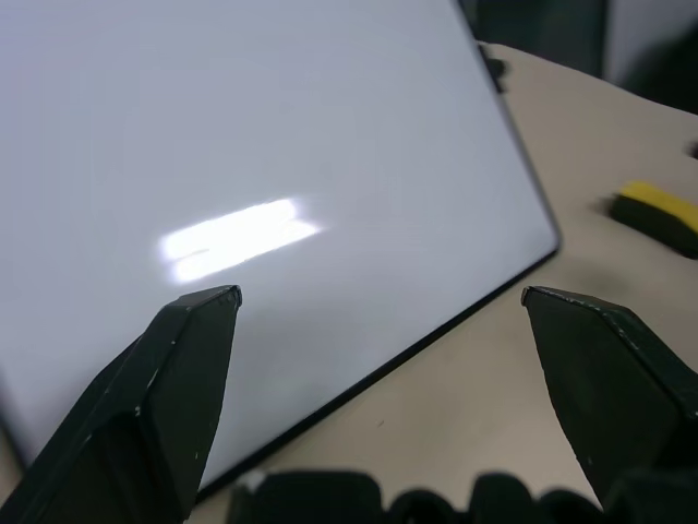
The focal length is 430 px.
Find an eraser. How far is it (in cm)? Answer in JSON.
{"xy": [656, 214], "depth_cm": 30.1}
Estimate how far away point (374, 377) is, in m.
0.192
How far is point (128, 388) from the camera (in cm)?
6.0
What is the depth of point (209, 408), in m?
0.081
